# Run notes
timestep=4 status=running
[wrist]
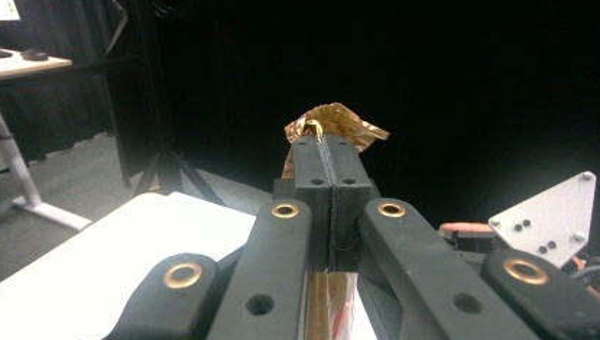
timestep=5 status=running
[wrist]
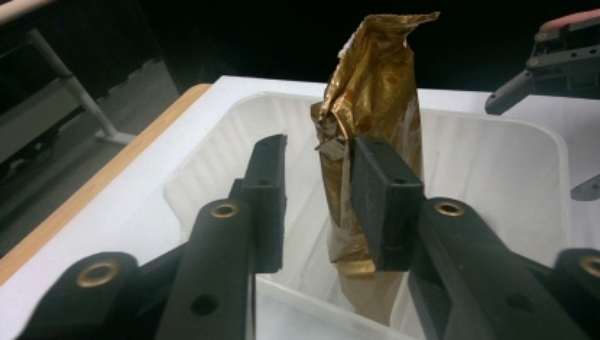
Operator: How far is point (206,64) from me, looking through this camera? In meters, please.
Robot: 1.5
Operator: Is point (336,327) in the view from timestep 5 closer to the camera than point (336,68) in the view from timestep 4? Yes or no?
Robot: yes
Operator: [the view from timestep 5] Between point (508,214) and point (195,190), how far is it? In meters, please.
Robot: 0.2
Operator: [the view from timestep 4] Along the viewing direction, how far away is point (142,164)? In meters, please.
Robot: 1.5
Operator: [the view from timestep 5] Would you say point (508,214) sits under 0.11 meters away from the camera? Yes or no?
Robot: no
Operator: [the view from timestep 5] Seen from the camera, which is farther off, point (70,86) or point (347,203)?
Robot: point (70,86)
